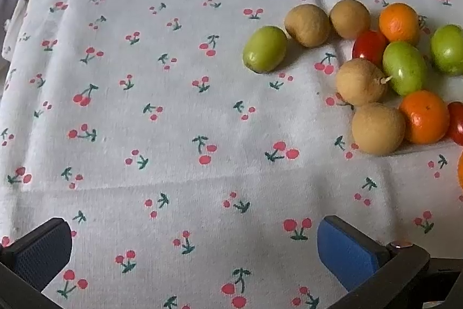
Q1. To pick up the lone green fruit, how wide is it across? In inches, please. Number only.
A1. 1

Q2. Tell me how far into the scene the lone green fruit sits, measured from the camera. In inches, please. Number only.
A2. 9

